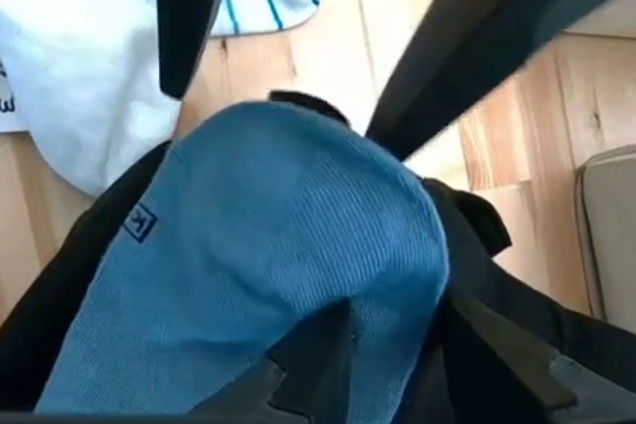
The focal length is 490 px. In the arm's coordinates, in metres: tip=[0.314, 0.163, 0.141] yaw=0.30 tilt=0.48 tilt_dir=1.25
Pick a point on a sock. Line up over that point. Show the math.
Sock: at (283, 223)
Going straight down, the gripper lands at: (393, 315)
Offset right in the image ≈ -0.024 m
Offset up in the image ≈ 0.020 m
Image right, in the arm's axes = (cos(yaw), sin(yaw)) = (cos(0.30), sin(0.30)) = (0.955, 0.296)
Image up, in the arm's axes = (-sin(yaw), cos(yaw)) = (-0.296, 0.955)
Move = offset right × image right + offset up × image up = -0.024 × (0.955, 0.296) + 0.020 × (-0.296, 0.955) = (-0.029, 0.012) m
Goal = tip + move = (0.314, 0.163) + (-0.029, 0.012) = (0.285, 0.175) m
Length of the move = √((-0.029)² + 0.012²) = 0.031 m
Lined up before moving (within 0.02 m)? 0.031 ≥ 0.02, so no
